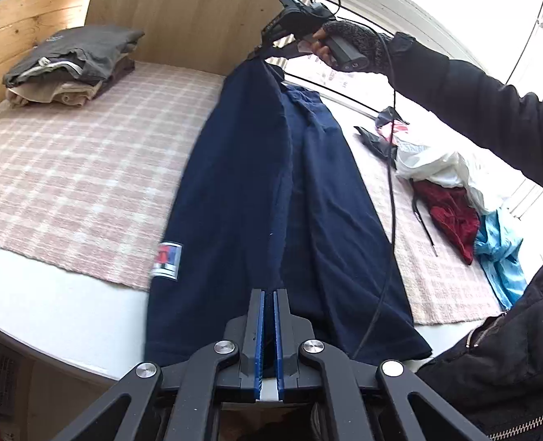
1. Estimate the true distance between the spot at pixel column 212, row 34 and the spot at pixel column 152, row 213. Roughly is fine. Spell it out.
Fifty centimetres.
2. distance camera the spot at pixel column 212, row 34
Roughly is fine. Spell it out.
Forty-seven centimetres.
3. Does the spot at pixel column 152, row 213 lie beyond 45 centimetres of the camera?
No.
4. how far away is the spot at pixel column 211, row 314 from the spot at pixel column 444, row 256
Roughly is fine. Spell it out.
Thirty-nine centimetres.
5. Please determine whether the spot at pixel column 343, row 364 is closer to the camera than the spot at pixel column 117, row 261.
Yes.
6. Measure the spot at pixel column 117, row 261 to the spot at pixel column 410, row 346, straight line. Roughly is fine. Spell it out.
Twenty-eight centimetres.
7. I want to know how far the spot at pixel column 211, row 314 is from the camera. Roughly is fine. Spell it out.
Seventeen centimetres.
